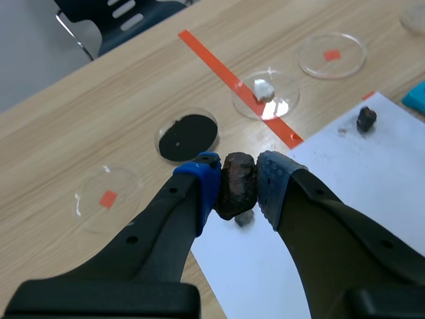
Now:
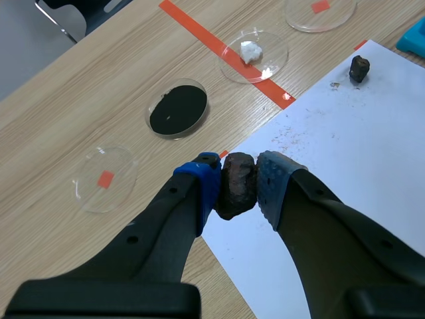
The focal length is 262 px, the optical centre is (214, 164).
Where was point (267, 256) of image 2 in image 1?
[266, 297]
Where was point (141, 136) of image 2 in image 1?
[149, 159]
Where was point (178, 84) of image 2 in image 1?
[190, 112]
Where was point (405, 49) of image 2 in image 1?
[410, 105]
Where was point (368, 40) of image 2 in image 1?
[376, 93]
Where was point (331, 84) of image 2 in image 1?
[339, 130]
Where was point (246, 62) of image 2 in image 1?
[258, 99]
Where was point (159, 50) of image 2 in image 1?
[174, 77]
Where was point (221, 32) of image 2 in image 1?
[236, 68]
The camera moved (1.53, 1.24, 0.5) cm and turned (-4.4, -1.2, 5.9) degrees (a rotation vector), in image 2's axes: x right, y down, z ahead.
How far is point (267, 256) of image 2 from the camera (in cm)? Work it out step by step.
Match in image 1: (266, 297)
Lens distortion: small
With the camera's turn undone = (266, 297) rotated by (4.4, 1.2, -5.9) degrees = (282, 267)
Disparity in x = 282 - 267 = 15 px
Pixels from centre = 282 - 214 = 68 px
Depth = (focal length * move right - pixels from centre * move ahead) / disparity = (262 * 1.53 - 68 * 0.5) / 15 = (400.86 - 34) / 15 = 366.86 / 15 = 24.5 cm
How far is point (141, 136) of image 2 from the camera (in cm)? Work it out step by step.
Match in image 1: (149, 159)
Lens distortion: small
With the camera's turn undone = (149, 159) rotated by (4.4, 1.2, -5.9) degrees = (153, 145)
Disparity in x = 153 - 141 = 12 px
Pixels from centre = 153 - 214 = -61 px
Depth = (focal length * move right - pixels from centre * move ahead) / disparity = (262 * 1.53 - (-61) * 0.5) / 12 = (400.86 - (-30.5)) / 12 = 431.36 / 12 = 35.9 cm
